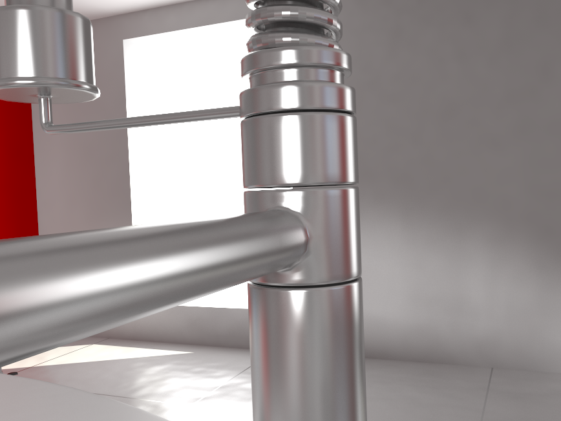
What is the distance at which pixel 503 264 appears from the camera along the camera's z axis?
138 inches

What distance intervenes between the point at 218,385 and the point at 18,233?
7.98ft

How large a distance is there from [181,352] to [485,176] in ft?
8.07

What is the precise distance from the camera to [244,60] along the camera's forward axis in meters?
0.19

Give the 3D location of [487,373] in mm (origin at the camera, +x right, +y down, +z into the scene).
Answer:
(1258, 989, 3445)

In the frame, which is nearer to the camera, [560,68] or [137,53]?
[560,68]

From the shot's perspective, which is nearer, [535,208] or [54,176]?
[535,208]

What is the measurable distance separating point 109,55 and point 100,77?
19 cm

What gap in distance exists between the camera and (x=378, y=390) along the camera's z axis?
3.24 meters

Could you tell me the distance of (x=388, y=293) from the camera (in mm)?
3796

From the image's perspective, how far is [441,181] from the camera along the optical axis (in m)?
3.63

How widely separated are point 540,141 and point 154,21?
2.93 m

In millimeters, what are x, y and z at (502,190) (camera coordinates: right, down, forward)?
(1360, -123, 3480)

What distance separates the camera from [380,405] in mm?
3021

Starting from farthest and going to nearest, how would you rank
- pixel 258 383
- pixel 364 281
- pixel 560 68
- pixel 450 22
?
1. pixel 364 281
2. pixel 450 22
3. pixel 560 68
4. pixel 258 383

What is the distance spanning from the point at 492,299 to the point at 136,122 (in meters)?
3.63

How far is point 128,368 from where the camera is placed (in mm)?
3880

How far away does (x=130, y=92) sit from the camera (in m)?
4.64

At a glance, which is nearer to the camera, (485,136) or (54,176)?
(485,136)

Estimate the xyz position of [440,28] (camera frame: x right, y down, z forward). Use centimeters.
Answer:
(101, -114, 359)

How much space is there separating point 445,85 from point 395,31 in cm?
49

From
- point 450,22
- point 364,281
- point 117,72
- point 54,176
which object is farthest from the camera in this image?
point 54,176

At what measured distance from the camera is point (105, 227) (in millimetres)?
4726
